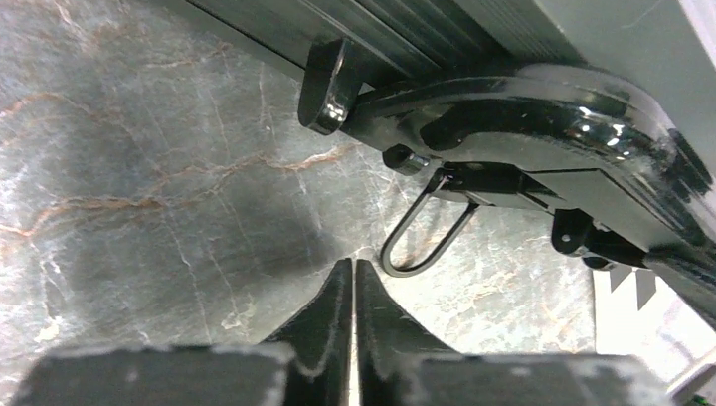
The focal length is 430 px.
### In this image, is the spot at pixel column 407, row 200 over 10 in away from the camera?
No

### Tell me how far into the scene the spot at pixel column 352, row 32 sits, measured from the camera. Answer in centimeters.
The camera is 8.5 cm from the spot at pixel column 352, row 32.

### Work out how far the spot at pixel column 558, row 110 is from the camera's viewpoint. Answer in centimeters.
Approximately 7.2 cm.

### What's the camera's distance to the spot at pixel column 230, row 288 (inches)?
Somewhere near 5.2 in.

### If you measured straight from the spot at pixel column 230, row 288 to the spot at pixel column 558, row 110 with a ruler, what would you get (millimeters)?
Roughly 104 mm.

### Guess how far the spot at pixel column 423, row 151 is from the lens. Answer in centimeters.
Approximately 10.4 cm.

